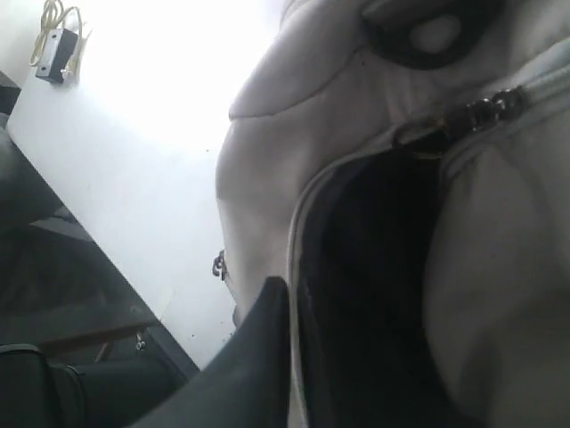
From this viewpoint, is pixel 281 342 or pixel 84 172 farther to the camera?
pixel 84 172

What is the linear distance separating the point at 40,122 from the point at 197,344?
51.6 centimetres

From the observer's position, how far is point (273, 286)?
11.1 cm

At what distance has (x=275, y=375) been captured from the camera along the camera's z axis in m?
0.076

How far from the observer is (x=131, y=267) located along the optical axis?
0.490 meters

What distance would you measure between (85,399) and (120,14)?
1.697 feet

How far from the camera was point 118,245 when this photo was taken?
515 mm

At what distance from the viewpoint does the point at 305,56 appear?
0.164 m

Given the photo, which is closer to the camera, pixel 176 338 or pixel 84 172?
pixel 176 338

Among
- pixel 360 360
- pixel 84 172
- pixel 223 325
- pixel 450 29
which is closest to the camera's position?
pixel 360 360

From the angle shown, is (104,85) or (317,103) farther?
(104,85)

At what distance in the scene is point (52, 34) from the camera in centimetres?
72.2

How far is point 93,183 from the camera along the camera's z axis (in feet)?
1.895

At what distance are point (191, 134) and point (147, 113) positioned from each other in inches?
3.78

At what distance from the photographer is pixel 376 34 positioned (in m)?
0.167

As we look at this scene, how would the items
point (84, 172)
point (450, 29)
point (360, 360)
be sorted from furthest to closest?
point (84, 172)
point (450, 29)
point (360, 360)

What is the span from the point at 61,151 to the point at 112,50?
16.7 centimetres

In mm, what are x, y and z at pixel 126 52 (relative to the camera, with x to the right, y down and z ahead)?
(-213, -195, 601)

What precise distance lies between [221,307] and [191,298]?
0.136ft

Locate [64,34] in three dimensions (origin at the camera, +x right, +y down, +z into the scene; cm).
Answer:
(-34.6, -25.5, 70.0)

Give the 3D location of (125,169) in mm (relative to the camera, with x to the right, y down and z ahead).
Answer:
(-195, -32, 540)

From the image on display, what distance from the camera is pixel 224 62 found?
0.468 metres
